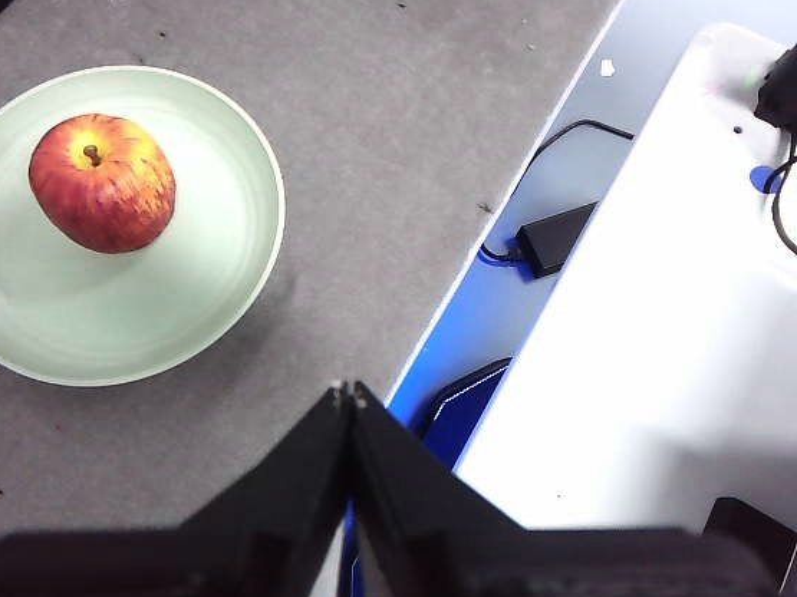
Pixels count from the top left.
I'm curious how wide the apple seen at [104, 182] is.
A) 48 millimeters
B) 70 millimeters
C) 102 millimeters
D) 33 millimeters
B)
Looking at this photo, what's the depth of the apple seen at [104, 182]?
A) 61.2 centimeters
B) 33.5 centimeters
B)
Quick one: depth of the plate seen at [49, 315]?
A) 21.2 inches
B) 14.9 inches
B)
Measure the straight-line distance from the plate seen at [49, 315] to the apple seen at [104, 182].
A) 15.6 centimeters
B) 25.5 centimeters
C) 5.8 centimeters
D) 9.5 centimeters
D)
